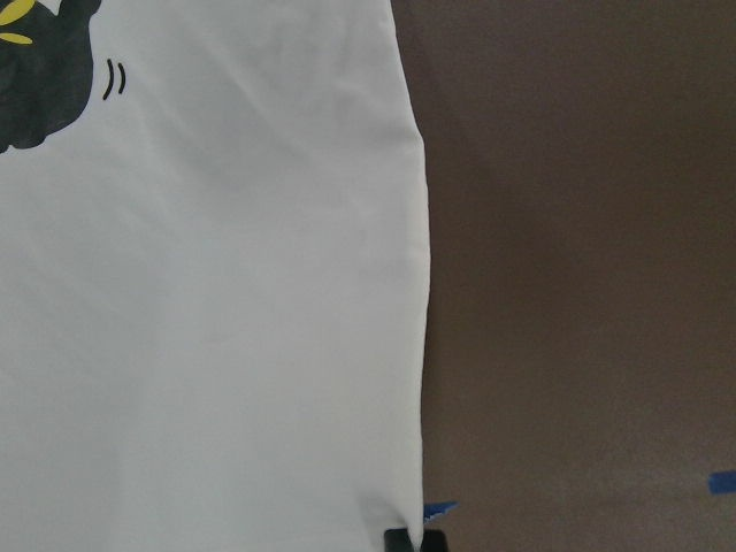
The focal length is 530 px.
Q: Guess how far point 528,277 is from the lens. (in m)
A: About 0.25 metres from the camera.
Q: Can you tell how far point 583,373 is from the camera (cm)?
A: Depth: 25 centimetres.
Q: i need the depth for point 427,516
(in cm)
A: It's roughly 27 centimetres from the lens.
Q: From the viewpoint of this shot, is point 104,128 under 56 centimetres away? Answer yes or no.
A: yes
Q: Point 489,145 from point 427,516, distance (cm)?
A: Roughly 19 centimetres.
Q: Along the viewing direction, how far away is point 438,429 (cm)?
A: 27 centimetres.
